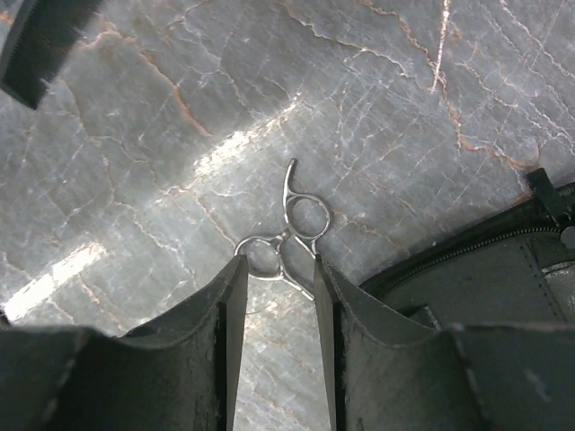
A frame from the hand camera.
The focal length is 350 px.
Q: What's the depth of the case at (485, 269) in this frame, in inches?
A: It's 6.8in away.
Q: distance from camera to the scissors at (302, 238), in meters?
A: Approximately 0.190m.
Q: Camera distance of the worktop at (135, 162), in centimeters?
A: Depth: 19.8cm.
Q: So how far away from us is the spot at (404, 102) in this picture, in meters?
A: Roughly 0.172m.
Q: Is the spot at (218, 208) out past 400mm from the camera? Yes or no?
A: no
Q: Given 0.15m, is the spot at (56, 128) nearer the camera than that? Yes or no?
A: no
